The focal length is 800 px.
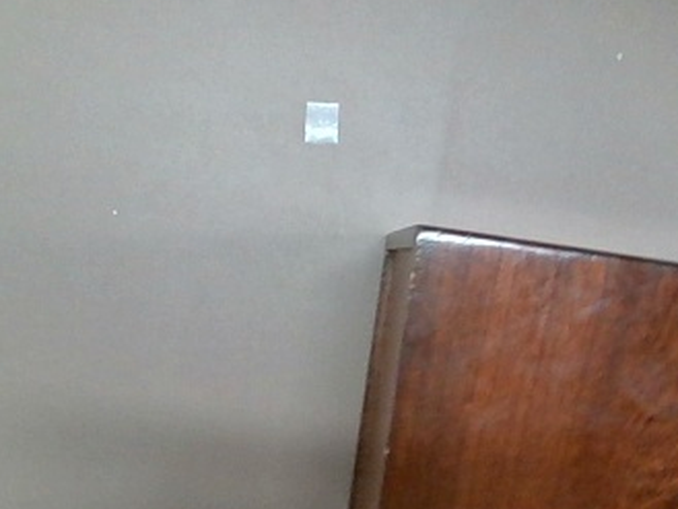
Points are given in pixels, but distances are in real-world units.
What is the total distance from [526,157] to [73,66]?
0.34 meters

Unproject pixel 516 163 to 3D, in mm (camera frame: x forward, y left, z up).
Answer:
(600, -132, 67)

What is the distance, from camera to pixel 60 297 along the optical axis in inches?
23.21

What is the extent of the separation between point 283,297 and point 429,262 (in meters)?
0.23

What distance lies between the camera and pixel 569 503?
0.39 metres

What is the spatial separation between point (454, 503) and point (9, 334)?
0.37 metres

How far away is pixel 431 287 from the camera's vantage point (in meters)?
0.39

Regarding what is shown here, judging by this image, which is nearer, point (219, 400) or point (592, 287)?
point (592, 287)

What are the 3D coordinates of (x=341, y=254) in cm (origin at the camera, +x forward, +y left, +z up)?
(59.6, -0.2, -0.1)

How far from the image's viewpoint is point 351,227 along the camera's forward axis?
23.46 inches

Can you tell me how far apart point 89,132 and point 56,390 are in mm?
191

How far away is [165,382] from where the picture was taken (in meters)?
0.59

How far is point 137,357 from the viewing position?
0.59m

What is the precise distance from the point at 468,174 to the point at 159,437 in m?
0.30

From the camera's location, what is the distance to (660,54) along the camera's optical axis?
0.60 meters

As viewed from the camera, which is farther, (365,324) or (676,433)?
(365,324)

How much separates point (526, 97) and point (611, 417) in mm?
287

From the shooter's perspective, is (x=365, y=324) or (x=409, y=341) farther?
(x=365, y=324)

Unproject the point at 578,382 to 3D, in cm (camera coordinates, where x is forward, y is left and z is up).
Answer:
(39.2, -11.9, -6.4)

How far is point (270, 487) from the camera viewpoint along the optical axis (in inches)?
23.37

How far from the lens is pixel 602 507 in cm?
39.2
